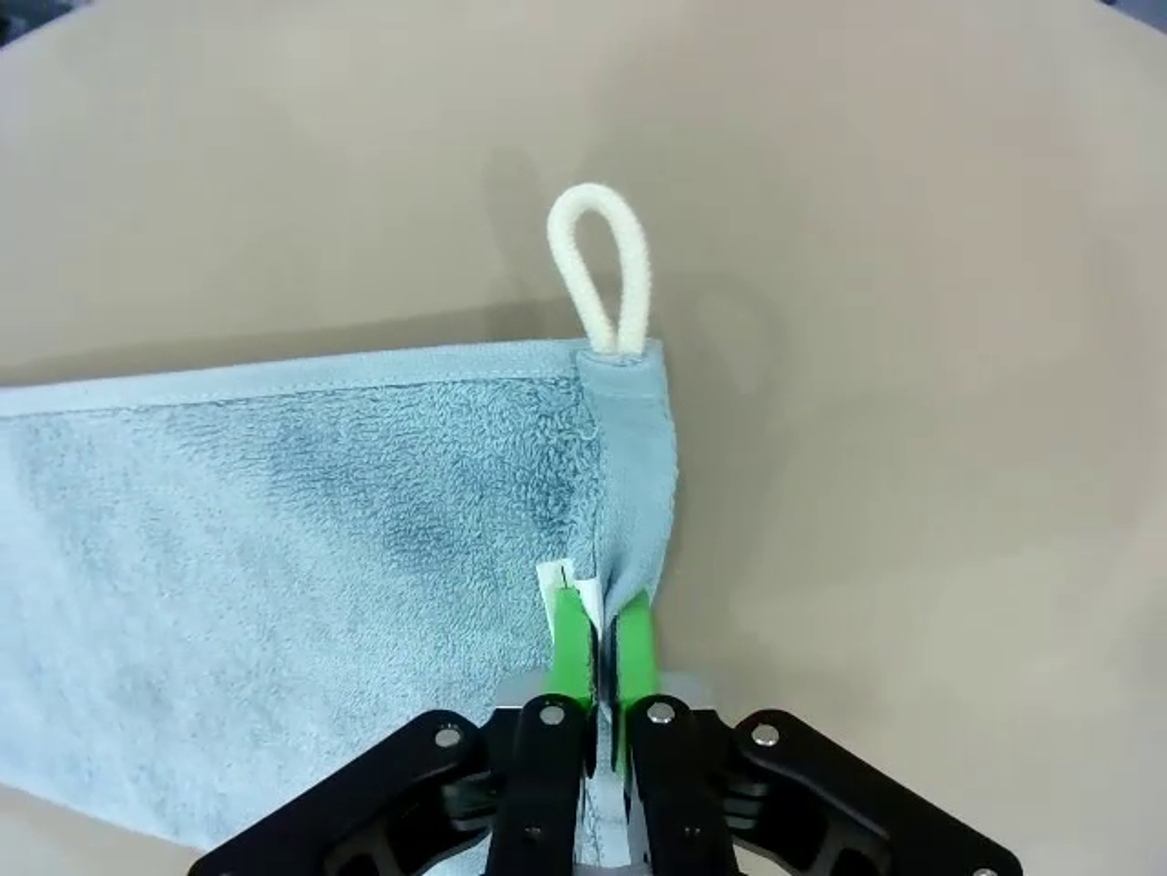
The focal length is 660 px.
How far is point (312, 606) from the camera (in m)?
0.15
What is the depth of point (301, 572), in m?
0.15
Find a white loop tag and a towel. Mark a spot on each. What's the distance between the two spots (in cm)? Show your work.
White loop tag: at (626, 338), depth ≈ 12.8 cm
Towel: at (274, 561), depth ≈ 14.6 cm
Difference across the image ≈ 9.6 cm
Depth difference = 14.6 − 12.8 = 1.8 cm
Total distance = √(difference across the image² + depth difference²) = √(9.6² + 1.8²) = 9.8 cm
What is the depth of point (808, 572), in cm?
15.8
